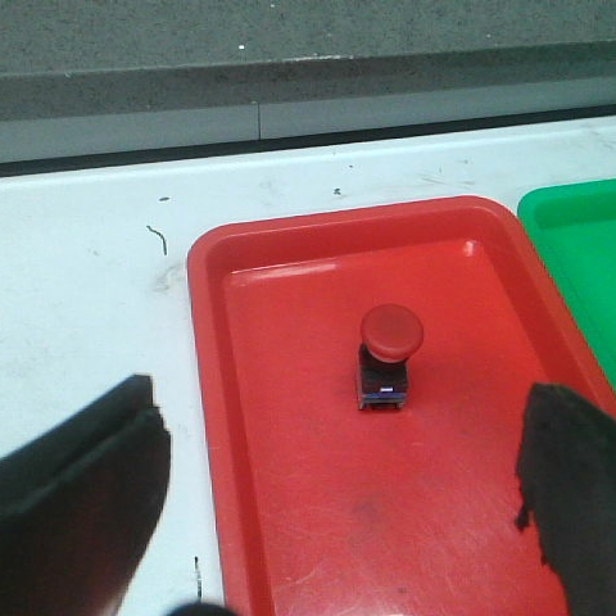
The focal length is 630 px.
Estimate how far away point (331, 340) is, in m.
0.453
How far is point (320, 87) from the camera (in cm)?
53.2
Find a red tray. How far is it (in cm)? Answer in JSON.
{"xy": [370, 513], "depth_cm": 37.9}
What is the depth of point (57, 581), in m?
0.076
